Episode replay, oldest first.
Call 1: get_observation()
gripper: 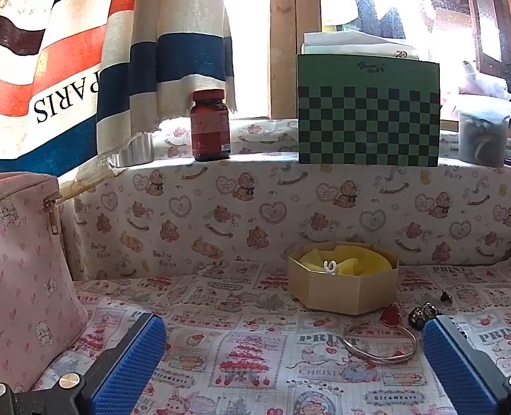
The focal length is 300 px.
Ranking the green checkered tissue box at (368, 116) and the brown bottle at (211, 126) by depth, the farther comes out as the brown bottle.
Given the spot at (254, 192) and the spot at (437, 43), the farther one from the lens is the spot at (437, 43).
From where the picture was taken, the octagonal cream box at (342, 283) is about 27.1 cm away.
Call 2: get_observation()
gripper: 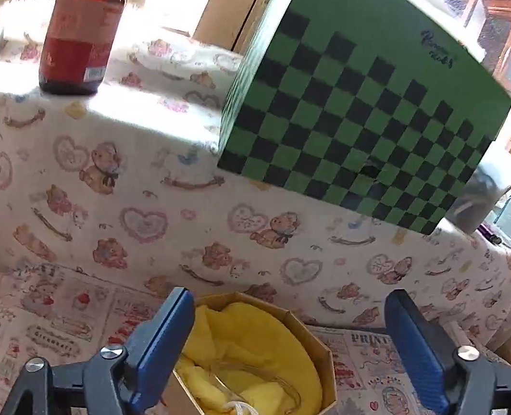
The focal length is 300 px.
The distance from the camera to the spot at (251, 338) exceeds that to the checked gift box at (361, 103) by 7.0 cm.
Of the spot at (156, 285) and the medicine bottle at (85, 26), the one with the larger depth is the spot at (156, 285).
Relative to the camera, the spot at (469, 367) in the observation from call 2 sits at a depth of 5.5 cm.
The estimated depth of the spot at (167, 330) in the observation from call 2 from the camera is 8.3 cm.
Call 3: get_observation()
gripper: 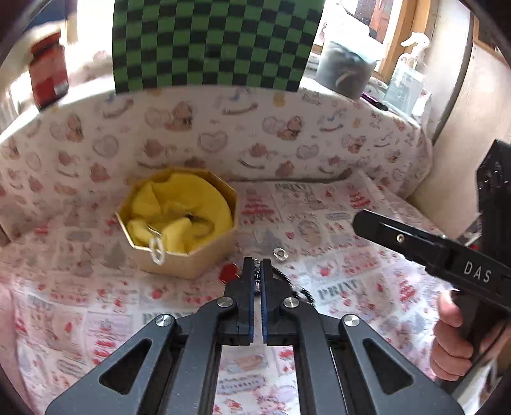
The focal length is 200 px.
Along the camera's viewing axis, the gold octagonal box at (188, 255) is 14.3 cm out.
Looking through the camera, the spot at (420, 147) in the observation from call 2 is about 16.2 cm away.
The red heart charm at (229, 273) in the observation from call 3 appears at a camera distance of 18.1 cm.
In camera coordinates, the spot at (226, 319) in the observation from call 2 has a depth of 21.6 cm.
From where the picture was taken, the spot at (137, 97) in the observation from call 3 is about 14.3 cm away.
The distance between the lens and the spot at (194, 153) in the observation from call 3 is 22.6 cm.
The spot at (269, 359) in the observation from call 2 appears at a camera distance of 20.8 cm.
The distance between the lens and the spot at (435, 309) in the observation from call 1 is 26.8 cm.
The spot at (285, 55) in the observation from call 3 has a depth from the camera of 13.1 cm.
